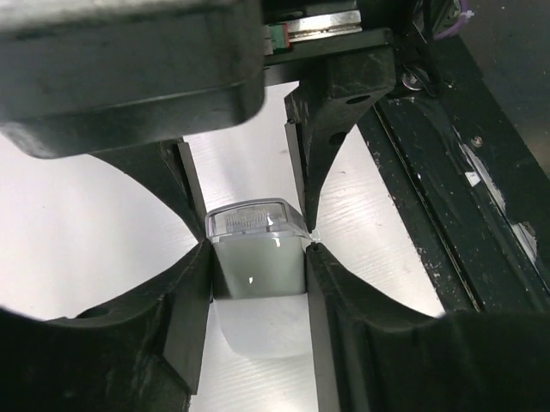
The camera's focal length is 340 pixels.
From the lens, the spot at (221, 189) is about 36.0 cm away.
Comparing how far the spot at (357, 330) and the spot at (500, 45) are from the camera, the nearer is the spot at (357, 330).
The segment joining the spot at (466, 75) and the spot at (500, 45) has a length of 6.3 cm.
